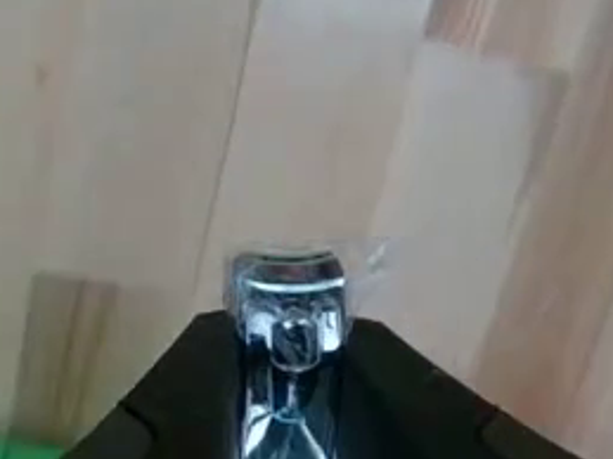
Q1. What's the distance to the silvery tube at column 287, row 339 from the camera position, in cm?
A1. 9.4 centimetres

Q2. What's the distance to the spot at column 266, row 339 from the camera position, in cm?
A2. 9.4 centimetres

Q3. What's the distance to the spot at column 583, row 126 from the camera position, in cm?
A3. 22.0 centimetres

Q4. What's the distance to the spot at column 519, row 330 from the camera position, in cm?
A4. 23.6 centimetres

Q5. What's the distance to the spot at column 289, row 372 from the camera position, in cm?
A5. 9.5 centimetres

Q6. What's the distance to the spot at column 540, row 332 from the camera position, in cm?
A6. 23.8 centimetres

